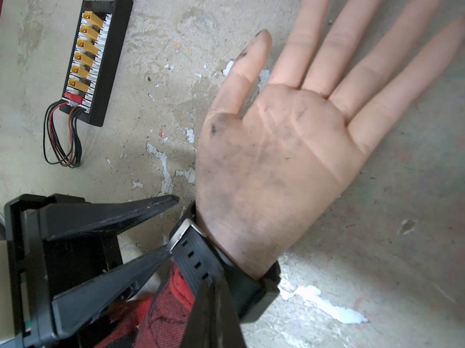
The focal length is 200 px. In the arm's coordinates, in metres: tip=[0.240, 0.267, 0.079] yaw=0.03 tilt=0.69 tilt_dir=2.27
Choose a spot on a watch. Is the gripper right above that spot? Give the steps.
Watch: at (247, 287)
Going straight down, the gripper lands at: (252, 251)
Gap right in the picture ≈ 0.013 m, after correcting for the viewing angle (in raw pixels, the point is left of the landing spot)
Gap up in the picture ≈ -0.001 m
Picture right, in the arm's axes = (cos(yaw), sin(yaw)) = (cos(0.03), sin(0.03)) = (1.000, 0.030)
Picture up, in the arm's axes = (-sin(yaw), cos(yaw)) = (-0.030, 1.000)
Move = gap right × picture right + gap up × picture up = 0.013 × (1.000, 0.030) + (-0.001) × (-0.030, 1.000) = (0.013, -0.001) m
Goal = tip + move = (0.240, 0.267) + (0.013, -0.001) = (0.253, 0.266) m
Distance to move = √(0.013² + (-0.001)²) = 0.013 m
Lined up (within 0.02 m)? 0.013 < 0.02, so yes
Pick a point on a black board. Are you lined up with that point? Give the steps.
Black board: at (92, 61)
Going straight down, the gripper lands at: (252, 251)
Gap right in the picture ≈ -0.183 m
Gap up in the picture ≈ 0.183 m
Picture right, in the arm's axes = (cos(yaw), sin(yaw)) = (cos(0.03), sin(0.03)) = (1.000, 0.030)
Picture up, in the arm's axes = (-sin(yaw), cos(yaw)) = (-0.030, 1.000)
Move = gap right × picture right + gap up × picture up = -0.183 × (1.000, 0.030) + 0.183 × (-0.030, 1.000) = (-0.188, 0.178) m
Goal = tip + move = (0.240, 0.267) + (-0.188, 0.178) = (0.052, 0.445) m
Distance to move = √((-0.188)² + 0.178²) = 0.259 m
Lined up (within 0.02 m)? 0.259 ≥ 0.02, so no
